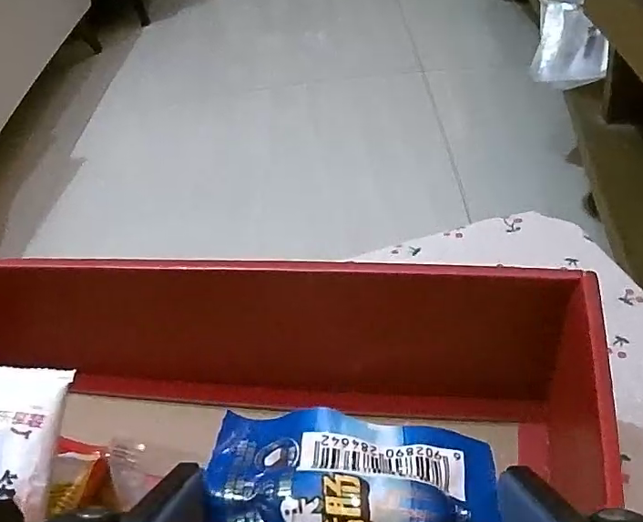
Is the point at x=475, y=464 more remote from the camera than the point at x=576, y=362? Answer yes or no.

No

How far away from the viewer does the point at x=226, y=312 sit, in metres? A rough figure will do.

0.24 metres

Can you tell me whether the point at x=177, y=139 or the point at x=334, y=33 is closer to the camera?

The point at x=177, y=139

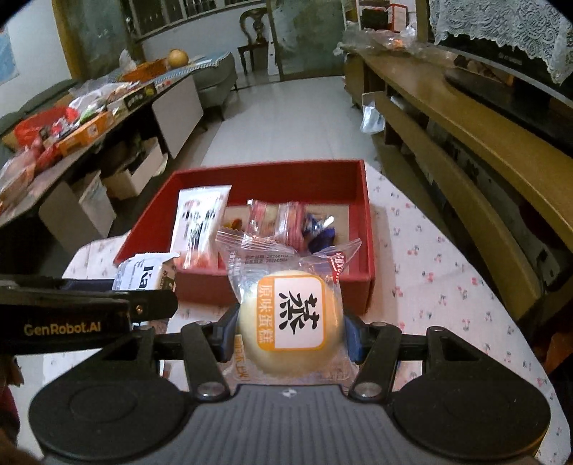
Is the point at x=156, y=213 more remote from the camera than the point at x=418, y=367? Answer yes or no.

Yes

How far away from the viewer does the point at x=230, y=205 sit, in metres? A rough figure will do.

0.40 metres

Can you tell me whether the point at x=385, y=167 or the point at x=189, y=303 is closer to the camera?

The point at x=189, y=303

